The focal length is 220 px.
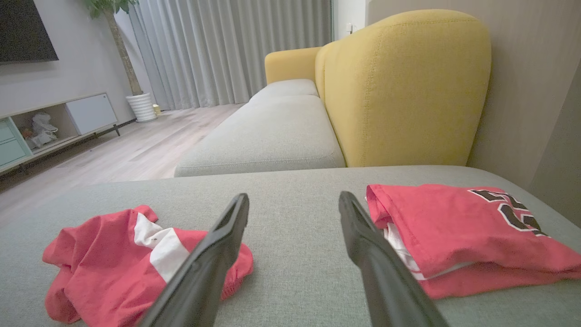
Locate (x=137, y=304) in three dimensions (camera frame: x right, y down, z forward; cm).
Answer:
(-15.0, 12.1, 21.3)

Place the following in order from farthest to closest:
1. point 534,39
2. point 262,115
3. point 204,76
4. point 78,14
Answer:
point 204,76
point 78,14
point 262,115
point 534,39

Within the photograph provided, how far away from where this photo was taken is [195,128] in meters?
2.545

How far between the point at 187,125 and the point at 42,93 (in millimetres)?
1375

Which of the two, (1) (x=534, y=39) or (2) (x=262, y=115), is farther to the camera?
(2) (x=262, y=115)

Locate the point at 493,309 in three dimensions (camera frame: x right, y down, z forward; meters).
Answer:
(0.199, 0.126, 0.208)

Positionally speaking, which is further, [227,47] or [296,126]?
[227,47]

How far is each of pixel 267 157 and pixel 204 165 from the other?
0.665 ft

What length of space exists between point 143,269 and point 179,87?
4.252 meters

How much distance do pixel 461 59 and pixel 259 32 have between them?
3577 millimetres

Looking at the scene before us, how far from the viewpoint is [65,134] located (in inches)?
83.85

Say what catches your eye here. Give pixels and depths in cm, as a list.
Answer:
- folded red jersey [463,231]: 24.4 cm
- garment [132,259]: 25.9 cm

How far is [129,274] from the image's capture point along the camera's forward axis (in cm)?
24.3

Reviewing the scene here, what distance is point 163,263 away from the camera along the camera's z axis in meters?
0.239

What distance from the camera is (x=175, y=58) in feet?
11.601

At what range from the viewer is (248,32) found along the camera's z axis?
10.956 feet

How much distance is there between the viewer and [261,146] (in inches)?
28.84

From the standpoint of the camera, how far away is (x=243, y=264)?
253 mm
